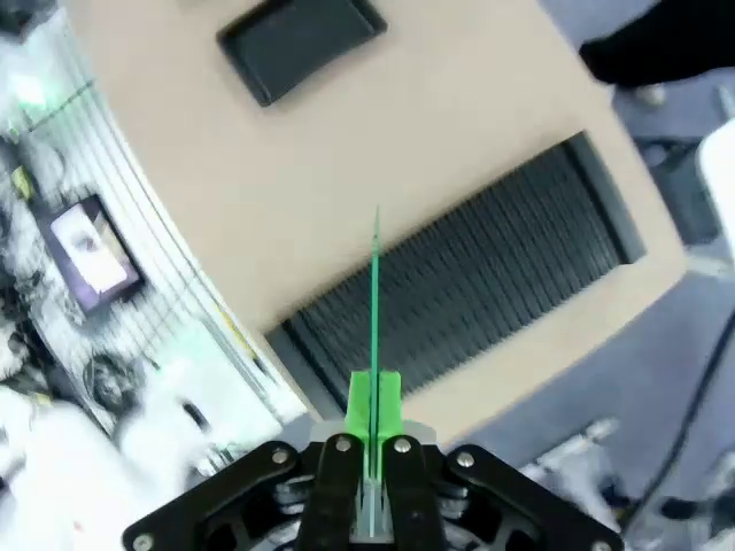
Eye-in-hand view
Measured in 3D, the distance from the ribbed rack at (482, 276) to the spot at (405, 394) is 7.2 inches.
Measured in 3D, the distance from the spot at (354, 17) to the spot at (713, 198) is 24.1 inches.
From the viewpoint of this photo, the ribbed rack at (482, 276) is 19.5 inches away.
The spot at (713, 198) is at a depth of 18.9 inches.
